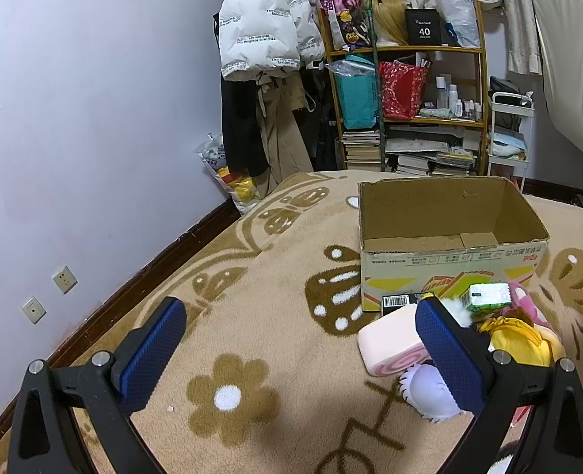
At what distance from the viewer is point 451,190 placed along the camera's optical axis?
1.148ft

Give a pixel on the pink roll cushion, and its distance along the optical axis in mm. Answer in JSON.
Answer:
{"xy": [387, 345], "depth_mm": 249}

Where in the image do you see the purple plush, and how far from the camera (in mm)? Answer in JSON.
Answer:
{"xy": [426, 389], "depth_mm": 207}

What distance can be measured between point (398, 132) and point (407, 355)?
113.9 centimetres

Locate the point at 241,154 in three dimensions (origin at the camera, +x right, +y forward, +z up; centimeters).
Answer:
(-22.8, 117.3, 36.9)

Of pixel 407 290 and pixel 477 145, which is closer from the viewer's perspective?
pixel 407 290

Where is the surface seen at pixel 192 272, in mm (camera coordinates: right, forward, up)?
(-187, 489, -68)

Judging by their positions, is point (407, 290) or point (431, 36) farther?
point (431, 36)

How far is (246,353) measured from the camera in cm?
32.3

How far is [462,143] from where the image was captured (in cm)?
102.4

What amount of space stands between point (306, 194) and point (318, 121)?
0.78m

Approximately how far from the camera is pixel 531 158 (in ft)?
3.24

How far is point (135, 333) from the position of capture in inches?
3.07

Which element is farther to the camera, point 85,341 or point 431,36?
point 85,341

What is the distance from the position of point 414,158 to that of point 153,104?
1.21 metres

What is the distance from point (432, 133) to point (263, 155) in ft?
2.61

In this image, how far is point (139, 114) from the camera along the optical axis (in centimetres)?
95.1

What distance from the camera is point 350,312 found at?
0.34m

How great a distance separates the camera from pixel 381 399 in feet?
0.80
